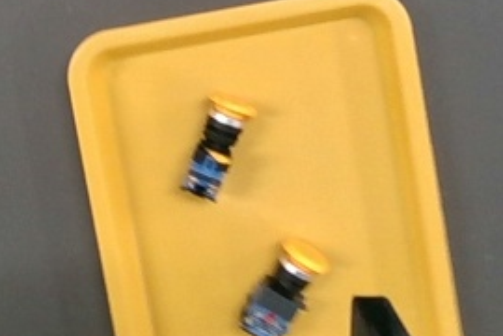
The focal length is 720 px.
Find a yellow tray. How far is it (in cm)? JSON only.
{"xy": [330, 168], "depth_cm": 57.9}
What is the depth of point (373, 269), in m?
0.581
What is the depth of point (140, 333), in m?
0.582
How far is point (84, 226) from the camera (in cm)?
60.0
